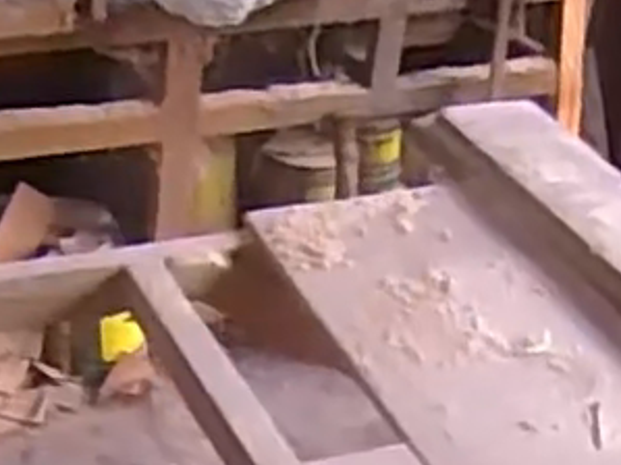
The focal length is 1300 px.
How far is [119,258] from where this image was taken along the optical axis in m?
1.225

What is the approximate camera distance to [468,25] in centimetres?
245.3

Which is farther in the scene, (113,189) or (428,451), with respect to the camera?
(113,189)

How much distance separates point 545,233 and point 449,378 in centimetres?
25.3

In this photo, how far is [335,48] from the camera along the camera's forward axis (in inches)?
90.98

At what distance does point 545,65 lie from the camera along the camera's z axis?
245.9cm

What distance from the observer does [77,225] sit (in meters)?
2.413

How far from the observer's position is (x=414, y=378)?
103.7 centimetres

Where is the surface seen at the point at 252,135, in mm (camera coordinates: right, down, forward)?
(-107, -176, 2407)

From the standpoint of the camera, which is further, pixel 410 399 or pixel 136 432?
pixel 136 432

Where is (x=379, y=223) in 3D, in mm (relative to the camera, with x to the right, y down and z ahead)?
(65, -9, 1256)

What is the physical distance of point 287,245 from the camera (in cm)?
120.2

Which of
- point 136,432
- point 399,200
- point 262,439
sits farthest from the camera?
point 136,432

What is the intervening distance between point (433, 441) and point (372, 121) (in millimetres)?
1490

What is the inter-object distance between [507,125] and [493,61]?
1059mm

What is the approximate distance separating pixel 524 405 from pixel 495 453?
0.063m

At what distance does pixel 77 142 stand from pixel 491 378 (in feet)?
4.245

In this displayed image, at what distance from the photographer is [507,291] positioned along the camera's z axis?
3.781 feet

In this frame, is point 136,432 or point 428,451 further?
point 136,432

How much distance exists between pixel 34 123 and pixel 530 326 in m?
1.306

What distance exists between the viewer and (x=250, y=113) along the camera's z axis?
2.287 meters

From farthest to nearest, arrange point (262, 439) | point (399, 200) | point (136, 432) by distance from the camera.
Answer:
point (136, 432) → point (399, 200) → point (262, 439)

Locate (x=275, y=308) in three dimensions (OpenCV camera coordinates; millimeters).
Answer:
(-33, 70, 1209)
